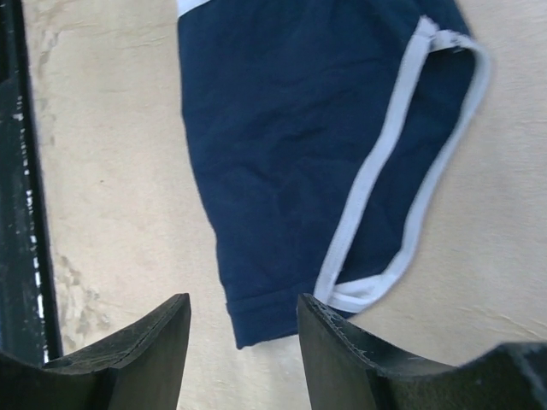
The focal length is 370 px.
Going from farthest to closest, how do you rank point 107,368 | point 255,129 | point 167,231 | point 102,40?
1. point 102,40
2. point 167,231
3. point 255,129
4. point 107,368

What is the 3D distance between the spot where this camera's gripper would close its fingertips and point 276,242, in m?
0.061

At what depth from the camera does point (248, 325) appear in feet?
0.670

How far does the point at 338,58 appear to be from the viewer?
0.192 metres

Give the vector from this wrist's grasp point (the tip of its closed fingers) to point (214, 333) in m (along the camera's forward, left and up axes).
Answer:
(0.089, 0.025, -0.045)

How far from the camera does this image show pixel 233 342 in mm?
229

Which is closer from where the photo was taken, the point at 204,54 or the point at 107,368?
the point at 107,368

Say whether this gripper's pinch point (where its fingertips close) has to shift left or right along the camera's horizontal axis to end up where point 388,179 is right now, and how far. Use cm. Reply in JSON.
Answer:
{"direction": "right", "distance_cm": 7.1}

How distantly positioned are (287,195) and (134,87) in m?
0.152

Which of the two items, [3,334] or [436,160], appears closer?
[436,160]

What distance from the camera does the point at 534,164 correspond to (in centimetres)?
17.5

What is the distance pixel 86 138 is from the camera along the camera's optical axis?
284mm

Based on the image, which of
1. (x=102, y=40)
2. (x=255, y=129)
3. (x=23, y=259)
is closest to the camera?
(x=255, y=129)

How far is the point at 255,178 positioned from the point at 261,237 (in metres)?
0.033

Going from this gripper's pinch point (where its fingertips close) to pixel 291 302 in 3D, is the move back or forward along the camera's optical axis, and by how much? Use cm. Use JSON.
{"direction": "forward", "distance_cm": 5.6}

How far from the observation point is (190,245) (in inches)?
9.59

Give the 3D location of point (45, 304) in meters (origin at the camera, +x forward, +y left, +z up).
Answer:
(0.295, 0.192, -0.084)

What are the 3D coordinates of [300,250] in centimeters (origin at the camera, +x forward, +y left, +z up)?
(20.2, -1.4, -2.5)

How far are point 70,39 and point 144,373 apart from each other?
31.3 cm

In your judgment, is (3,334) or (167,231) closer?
(167,231)

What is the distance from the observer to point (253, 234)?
0.667ft

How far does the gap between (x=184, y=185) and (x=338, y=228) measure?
0.364 ft

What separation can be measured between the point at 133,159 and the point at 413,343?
0.215 m

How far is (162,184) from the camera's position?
0.254 metres

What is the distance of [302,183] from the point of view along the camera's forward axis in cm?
19.9

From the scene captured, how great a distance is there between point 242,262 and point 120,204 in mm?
120

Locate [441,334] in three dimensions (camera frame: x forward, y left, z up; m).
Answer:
(0.186, -0.082, -0.064)
